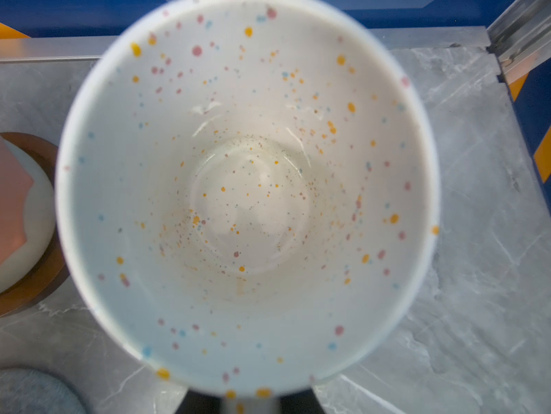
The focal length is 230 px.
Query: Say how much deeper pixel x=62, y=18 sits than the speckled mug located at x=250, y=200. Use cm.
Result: That's about 3.8 cm.
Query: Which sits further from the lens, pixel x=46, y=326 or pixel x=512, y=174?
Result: It would be pixel x=512, y=174.
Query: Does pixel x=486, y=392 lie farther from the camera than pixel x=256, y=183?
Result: Yes.
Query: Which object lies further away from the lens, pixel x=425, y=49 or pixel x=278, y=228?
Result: Pixel x=425, y=49 is the more distant one.
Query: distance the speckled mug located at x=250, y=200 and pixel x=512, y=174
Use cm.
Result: Around 19.9 cm.
